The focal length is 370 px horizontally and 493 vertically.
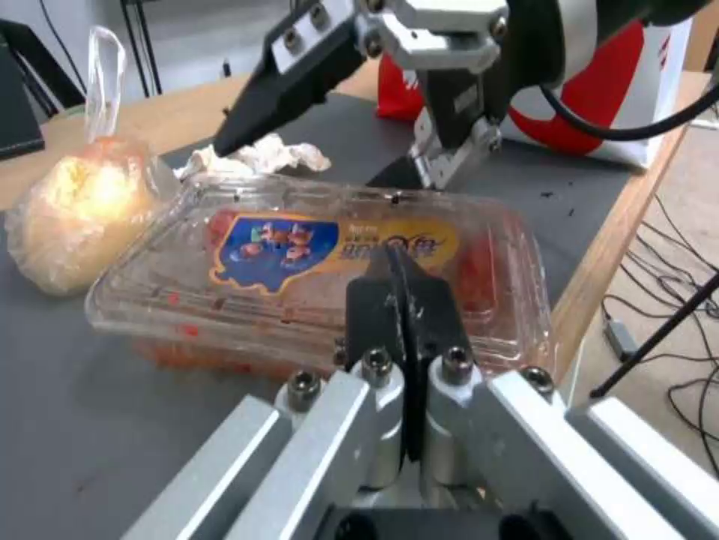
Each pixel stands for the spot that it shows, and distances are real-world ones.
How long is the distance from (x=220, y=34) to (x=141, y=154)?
9.614 feet

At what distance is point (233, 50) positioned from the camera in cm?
284.9

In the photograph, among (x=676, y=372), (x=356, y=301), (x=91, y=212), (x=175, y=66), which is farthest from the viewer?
(x=175, y=66)

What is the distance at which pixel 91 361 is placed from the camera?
18.7cm

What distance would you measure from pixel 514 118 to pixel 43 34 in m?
2.698

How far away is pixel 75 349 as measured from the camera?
194mm

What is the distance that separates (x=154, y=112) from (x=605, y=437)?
1.921 ft

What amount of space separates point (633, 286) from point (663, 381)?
1.354ft

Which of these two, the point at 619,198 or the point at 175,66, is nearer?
the point at 619,198

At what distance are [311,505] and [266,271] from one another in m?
0.132

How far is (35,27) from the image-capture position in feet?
6.547

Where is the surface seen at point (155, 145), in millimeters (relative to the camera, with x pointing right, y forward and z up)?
(-232, 414, 106)

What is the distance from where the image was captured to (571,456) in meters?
0.064

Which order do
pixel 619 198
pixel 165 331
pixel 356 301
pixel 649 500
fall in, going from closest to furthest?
pixel 649 500 → pixel 356 301 → pixel 165 331 → pixel 619 198

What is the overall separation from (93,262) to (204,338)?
106 millimetres

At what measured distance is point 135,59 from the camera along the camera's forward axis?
218.1 centimetres

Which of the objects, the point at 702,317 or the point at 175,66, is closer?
the point at 702,317

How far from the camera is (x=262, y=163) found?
321mm

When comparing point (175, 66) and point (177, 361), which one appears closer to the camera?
point (177, 361)

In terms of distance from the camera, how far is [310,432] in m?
0.073

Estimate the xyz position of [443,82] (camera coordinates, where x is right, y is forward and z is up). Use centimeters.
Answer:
(3.4, 14.4, 5.5)

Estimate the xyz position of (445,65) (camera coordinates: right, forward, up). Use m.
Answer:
(0.029, 0.120, 0.050)

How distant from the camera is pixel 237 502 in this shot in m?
0.068
